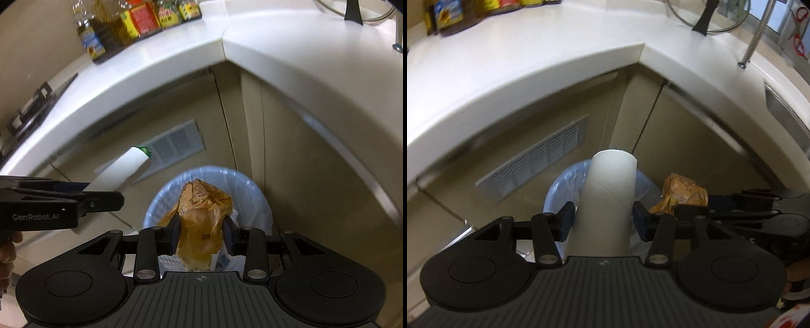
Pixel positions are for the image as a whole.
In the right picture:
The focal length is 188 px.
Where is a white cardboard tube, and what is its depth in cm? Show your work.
Position in the image: (608, 199)
Edge pixels: (580, 201), (632, 207)
Span in the image = sqrt((632 - 580)^2 + (207 - 201)^2) = 52 px
Physical span ≈ 4.1 cm
Distance = focal length * physical span / span in the image = 188 * 4.1 / 52 = 14.8 cm
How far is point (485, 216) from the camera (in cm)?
28.6
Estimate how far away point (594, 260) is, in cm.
6.0
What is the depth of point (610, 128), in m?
0.454
